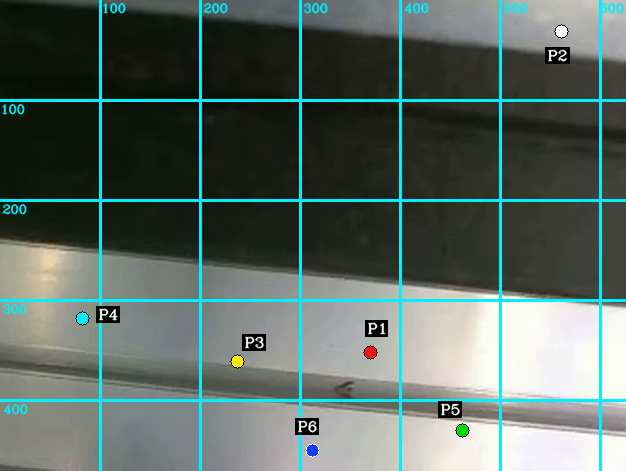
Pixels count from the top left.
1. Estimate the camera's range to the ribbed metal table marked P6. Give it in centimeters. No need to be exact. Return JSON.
{"estimate_cm": 22}
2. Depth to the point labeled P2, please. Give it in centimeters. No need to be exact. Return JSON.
{"estimate_cm": 12}
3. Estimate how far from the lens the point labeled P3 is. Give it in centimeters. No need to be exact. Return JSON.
{"estimate_cm": 22}
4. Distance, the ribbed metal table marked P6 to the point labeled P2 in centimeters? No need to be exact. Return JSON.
{"estimate_cm": 15}
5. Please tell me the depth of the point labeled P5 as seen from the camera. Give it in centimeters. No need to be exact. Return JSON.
{"estimate_cm": 22}
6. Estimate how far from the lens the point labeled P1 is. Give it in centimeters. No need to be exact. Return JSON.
{"estimate_cm": 22}
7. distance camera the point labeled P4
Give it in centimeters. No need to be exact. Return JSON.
{"estimate_cm": 22}
